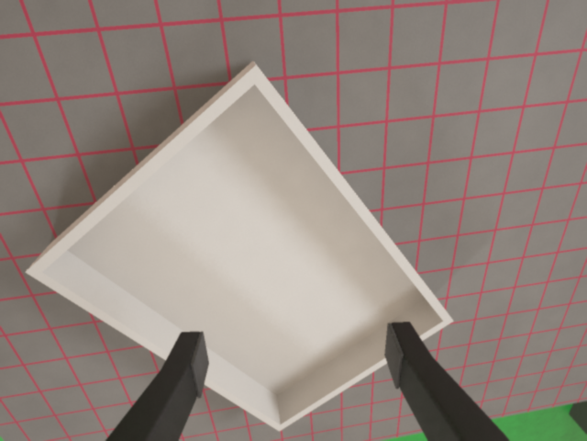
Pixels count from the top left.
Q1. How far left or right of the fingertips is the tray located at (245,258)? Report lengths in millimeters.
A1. left 30

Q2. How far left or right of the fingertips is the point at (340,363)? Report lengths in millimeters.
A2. right 39

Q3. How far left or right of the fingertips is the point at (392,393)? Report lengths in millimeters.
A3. right 92

